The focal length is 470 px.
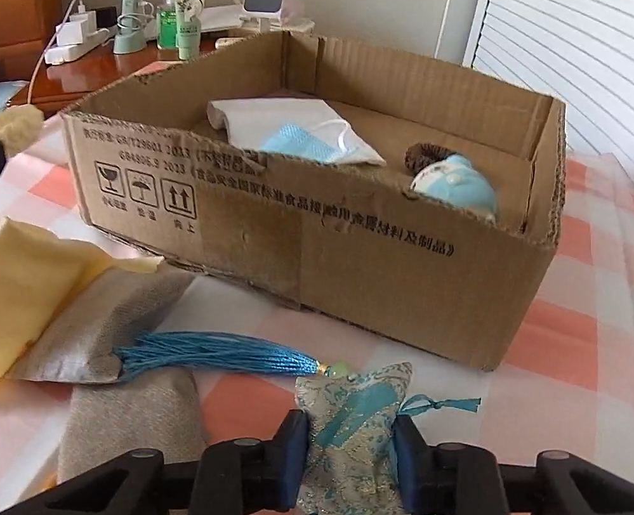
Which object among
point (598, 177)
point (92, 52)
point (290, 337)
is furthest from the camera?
point (92, 52)

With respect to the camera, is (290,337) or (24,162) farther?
(24,162)

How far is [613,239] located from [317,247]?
0.248m

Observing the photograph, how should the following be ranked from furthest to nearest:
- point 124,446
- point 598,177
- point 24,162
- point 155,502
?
point 598,177, point 24,162, point 124,446, point 155,502

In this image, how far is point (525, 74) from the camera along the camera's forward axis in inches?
26.87

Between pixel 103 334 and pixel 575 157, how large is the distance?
1.443 ft

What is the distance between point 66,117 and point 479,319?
0.230m

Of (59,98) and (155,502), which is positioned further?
(59,98)

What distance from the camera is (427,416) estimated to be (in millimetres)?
188

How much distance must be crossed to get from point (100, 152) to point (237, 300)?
4.25 inches

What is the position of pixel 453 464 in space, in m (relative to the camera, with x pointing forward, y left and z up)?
(0.088, -0.028, -0.043)

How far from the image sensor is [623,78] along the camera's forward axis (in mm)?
431

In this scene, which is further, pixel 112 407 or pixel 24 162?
pixel 24 162

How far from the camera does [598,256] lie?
0.946 feet

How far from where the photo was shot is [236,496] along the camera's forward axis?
0.071 meters

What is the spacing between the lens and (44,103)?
0.609 metres

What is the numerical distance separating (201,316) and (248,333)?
2.6cm

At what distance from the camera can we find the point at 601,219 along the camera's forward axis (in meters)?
0.329

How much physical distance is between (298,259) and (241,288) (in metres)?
0.046

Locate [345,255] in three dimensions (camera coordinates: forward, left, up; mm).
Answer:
(197, -12, 1)

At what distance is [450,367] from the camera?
207 millimetres

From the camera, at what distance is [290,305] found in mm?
231

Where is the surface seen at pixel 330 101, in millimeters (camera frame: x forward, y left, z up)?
(424, -11, 146)
